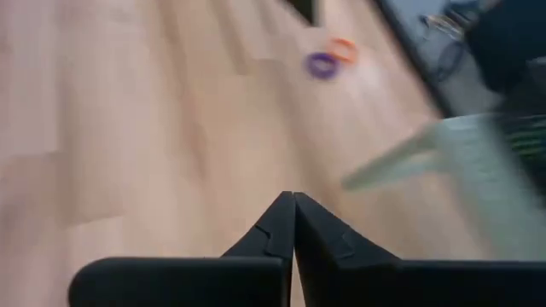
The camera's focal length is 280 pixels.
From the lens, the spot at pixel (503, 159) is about 215 millimeters away.
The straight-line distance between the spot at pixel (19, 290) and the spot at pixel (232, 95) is 279 millimeters.
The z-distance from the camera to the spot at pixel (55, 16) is 337 millimeters.
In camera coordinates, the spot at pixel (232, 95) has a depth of 359 millimeters.
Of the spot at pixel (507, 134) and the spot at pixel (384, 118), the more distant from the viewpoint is the spot at pixel (384, 118).
